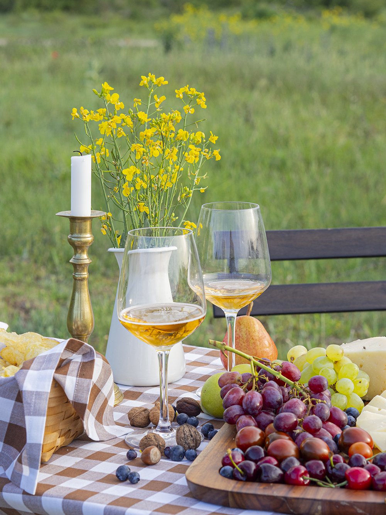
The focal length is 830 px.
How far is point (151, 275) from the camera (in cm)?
81.6
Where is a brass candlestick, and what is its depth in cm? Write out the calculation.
Position in the image: (81, 281)
Endpoints: (76, 216), (115, 405)
Apparent size = sqrt((115 - 76)^2 + (405 - 216)^2) = 193 px
Physical size: about 22.5 cm
Distance = focal length * physical size / apparent size = 830 * 22.5 / 193 = 96.8 cm
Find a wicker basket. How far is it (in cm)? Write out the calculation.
Position in the image: (60, 423)
Endpoints: (47, 461), (61, 388)
Apparent size = sqrt((61 - 47)^2 + (461 - 388)^2) = 74 px
Physical size: about 7.5 cm
Distance = focal length * physical size / apparent size = 830 * 7.5 / 74 = 84.1 cm
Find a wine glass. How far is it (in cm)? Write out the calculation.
Position in the image: (160, 298)
Endpoints: (162, 227), (163, 439)
Apparent size = sqrt((163 - 162)^2 + (439 - 227)^2) = 212 px
Physical size: about 21.5 cm
Distance = focal length * physical size / apparent size = 830 * 21.5 / 212 = 84.2 cm
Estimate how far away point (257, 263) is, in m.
0.950
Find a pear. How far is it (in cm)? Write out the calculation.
Position in the image: (251, 340)
Endpoints: (236, 325), (273, 360)
Apparent size = sqrt((273 - 236)^2 + (360 - 325)^2) = 51 px
Physical size: about 6.5 cm
Distance = focal length * physical size / apparent size = 830 * 6.5 / 51 = 105.8 cm
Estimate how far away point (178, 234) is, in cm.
85.8
